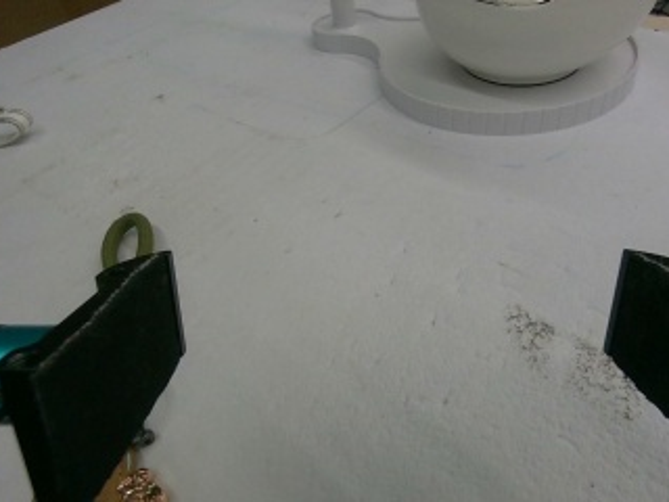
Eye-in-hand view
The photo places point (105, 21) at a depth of 21 in.
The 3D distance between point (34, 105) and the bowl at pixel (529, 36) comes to 16 in.
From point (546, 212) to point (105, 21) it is 22 in.
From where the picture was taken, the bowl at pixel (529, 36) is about 9 in away.
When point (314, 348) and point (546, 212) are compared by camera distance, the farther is point (546, 212).
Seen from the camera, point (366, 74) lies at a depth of 13 in.
